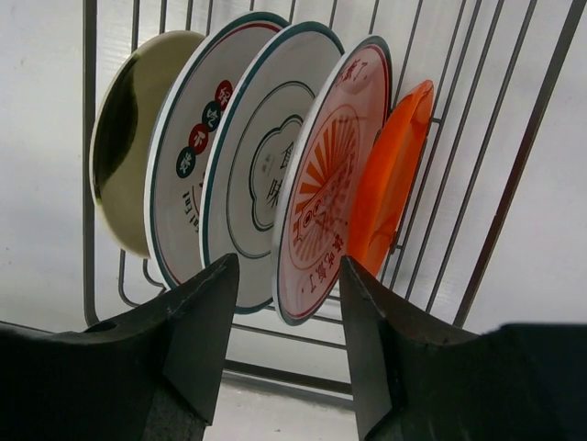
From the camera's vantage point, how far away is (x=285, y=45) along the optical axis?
177mm

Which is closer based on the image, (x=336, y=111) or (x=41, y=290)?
(x=336, y=111)

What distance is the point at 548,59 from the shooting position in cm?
28.2

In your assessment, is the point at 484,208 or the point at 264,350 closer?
the point at 484,208

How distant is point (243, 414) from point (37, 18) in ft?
1.402

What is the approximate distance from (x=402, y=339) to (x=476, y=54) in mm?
292

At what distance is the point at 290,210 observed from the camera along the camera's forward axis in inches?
6.38

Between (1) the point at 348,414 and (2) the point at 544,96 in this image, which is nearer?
(2) the point at 544,96

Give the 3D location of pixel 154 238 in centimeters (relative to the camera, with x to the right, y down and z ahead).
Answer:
(-7.0, 1.0, 17.1)

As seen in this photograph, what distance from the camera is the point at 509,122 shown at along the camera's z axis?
0.977ft

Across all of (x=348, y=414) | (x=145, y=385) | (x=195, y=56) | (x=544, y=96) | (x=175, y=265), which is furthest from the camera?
(x=348, y=414)

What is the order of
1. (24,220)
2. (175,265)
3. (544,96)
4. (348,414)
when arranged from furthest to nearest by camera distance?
1. (348,414)
2. (24,220)
3. (544,96)
4. (175,265)

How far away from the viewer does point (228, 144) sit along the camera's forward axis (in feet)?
0.554

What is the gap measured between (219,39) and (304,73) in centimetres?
5.6

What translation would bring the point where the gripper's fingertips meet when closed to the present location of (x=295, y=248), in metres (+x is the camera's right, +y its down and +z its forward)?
(0.003, -0.004, 0.033)

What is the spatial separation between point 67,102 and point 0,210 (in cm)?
13.4

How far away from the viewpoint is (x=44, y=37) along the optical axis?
0.299 metres

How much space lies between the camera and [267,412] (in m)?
0.398

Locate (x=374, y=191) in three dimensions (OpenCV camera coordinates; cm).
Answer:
(3.9, -1.4, 19.3)

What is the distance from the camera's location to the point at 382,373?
6.9 centimetres

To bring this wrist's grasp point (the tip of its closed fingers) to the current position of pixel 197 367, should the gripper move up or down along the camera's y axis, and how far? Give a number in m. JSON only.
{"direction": "down", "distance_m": 0.020}

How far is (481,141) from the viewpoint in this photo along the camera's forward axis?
0.304 metres

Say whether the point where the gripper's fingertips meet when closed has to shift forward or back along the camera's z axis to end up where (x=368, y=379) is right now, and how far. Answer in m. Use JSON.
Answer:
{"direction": "back", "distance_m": 0.065}

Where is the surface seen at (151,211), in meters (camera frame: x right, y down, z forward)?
(-0.069, -0.003, 0.165)

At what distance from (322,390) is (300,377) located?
3.0 cm

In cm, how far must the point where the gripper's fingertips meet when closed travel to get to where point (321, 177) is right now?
5.7

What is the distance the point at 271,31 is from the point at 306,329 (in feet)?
0.909
